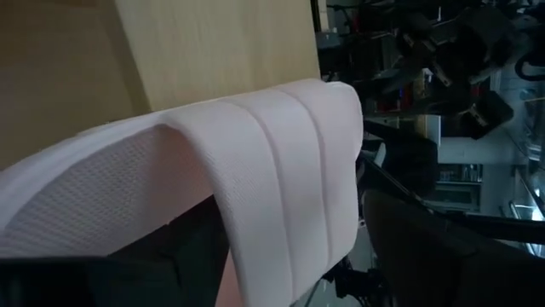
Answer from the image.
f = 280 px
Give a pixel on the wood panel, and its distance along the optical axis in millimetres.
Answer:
<221, 52>, 147 mm
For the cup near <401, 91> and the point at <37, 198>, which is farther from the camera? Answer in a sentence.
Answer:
I can't see the cup here.
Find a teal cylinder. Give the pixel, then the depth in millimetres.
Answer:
The camera can't see the teal cylinder from here.
